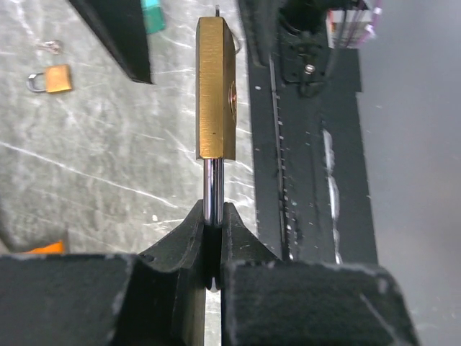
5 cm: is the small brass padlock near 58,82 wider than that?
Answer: No
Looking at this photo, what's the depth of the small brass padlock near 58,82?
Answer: It's about 14.9 in away.
